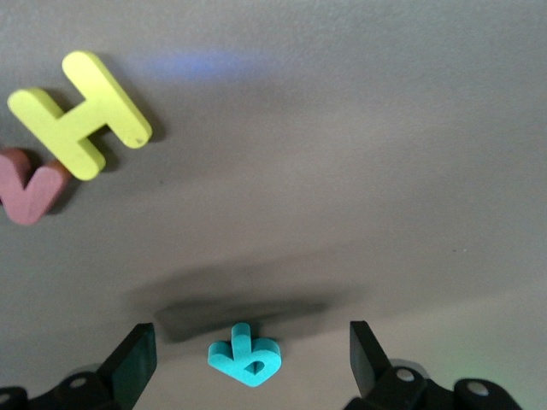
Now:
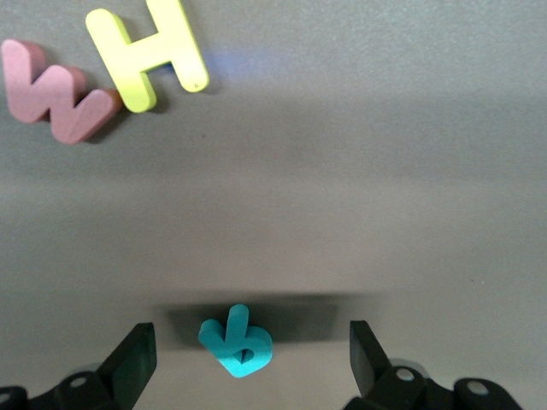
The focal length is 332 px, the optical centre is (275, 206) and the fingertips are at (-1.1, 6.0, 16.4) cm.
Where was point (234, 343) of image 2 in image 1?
[243, 359]
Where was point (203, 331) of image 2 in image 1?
[211, 355]
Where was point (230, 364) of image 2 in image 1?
[243, 377]
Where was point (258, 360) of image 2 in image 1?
[269, 368]
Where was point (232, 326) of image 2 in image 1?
[237, 345]
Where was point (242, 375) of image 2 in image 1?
[257, 384]
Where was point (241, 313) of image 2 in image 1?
[243, 331]
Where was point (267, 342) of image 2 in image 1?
[274, 351]
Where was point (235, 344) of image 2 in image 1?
[244, 359]
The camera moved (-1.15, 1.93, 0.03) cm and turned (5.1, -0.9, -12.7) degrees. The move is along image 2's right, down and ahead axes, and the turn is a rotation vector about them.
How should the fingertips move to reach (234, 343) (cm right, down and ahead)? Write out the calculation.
Match in image 1: (243, 359)
Lens distortion: small
Without the rotation = (243, 359) rotated by (-5.1, 0.9, 12.7) degrees = (209, 385)
Disparity in y = 385 - 343 = 42 px
Pixels from centre = 385 - 206 = 179 px
Depth = (focal length * move down - pixels from centre * move ahead) / disparity = (332 * 1.93 - 179 * 0.03) / 42 = (640.76 - 5.37) / 42 = 635.39 / 42 = 15.1 cm
Right of the camera = (x - centre x) * depth / focal length = (234 - 275) * 15.1 / 332 = -1.9 cm
Down from the camera = (y - centre y) * depth / focal length = (343 - 206) * 15.1 / 332 = 6.2 cm
From the fingertips = (right, down, depth) - fingertips = (-1.9, 6.2, 15.1) - (-1.1, 6.0, 16.4) = (-0.8, 0.2, -1.3) cm
Between the fingers? yes
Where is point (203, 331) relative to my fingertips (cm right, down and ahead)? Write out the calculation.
Match in image 1: (211, 355)
Lens distortion: small
Without the rotation = (211, 355) rotated by (-5.1, 0.9, 12.7) degrees = (178, 373)
Disparity in y = 373 - 331 = 42 px
Pixels from centre = 373 - 206 = 167 px
Depth = (focal length * move down - pixels from centre * move ahead) / disparity = (332 * 1.93 - 167 * 0.03) / 42 = (640.76 - 5.01) / 42 = 635.75 / 42 = 15.1 cm
Right of the camera = (x - centre x) * depth / focal length = (203 - 275) * 15.1 / 332 = -3.3 cm
Down from the camera = (y - centre y) * depth / focal length = (331 - 206) * 15.1 / 332 = 5.7 cm
From the fingertips = (right, down, depth) - fingertips = (-3.3, 5.7, 15.1) - (-1.1, 6.0, 16.4) = (-2.2, -0.3, -1.3) cm
Between the fingers? maybe
